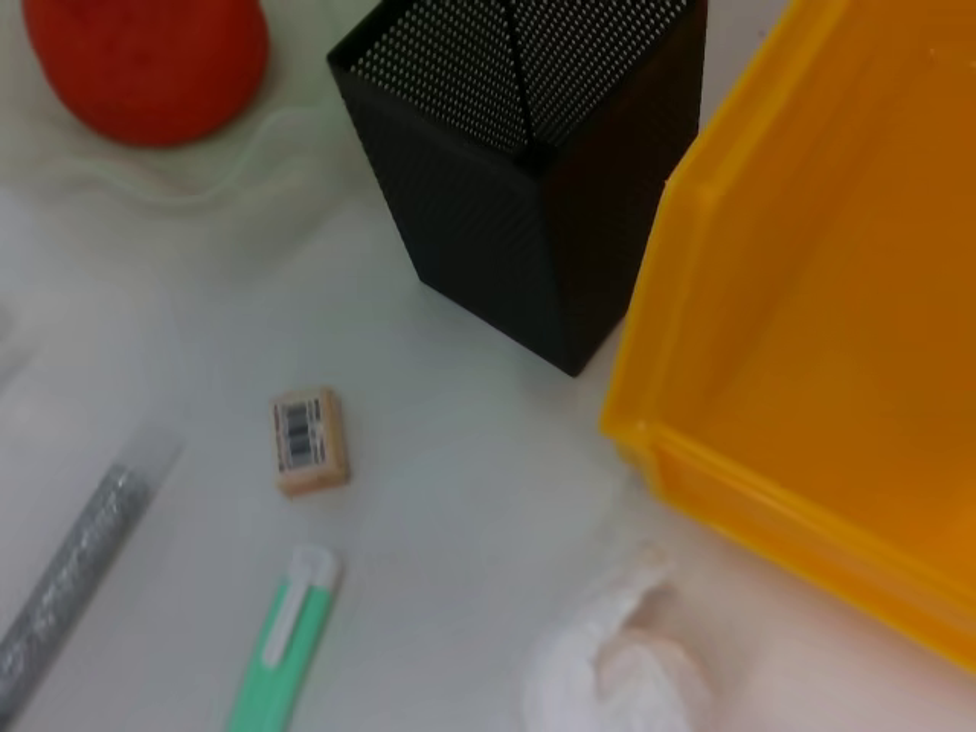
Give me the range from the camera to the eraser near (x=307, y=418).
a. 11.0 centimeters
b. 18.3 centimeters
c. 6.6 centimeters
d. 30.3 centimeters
d
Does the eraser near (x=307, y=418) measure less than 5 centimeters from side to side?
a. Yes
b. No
a
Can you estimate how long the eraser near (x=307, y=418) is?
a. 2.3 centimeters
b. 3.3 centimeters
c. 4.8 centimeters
b
